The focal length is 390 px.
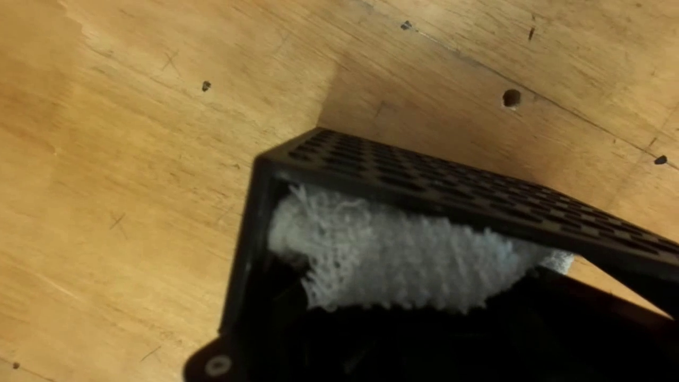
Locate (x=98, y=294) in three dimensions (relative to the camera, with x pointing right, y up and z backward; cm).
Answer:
(-15.6, -6.5, -25.1)

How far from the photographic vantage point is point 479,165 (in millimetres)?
222

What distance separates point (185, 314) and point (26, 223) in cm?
11.3

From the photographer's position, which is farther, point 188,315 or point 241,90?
point 188,315

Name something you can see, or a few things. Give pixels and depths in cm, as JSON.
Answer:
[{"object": "towel", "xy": [409, 255], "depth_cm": 10.0}]

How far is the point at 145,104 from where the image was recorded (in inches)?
8.77

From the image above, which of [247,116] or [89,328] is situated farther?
[89,328]

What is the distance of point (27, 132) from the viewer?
22.9 centimetres

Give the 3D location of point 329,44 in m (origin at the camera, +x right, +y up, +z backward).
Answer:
(-0.006, 0.080, -0.211)

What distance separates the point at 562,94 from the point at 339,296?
0.18m

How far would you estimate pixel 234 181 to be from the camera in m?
0.23

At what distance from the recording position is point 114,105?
0.733 feet

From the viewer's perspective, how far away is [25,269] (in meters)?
0.25

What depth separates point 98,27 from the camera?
0.21 m

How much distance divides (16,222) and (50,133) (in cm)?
6.3

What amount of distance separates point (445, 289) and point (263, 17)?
17.5cm

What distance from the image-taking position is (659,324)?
0.316 ft

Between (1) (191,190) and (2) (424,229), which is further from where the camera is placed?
(1) (191,190)
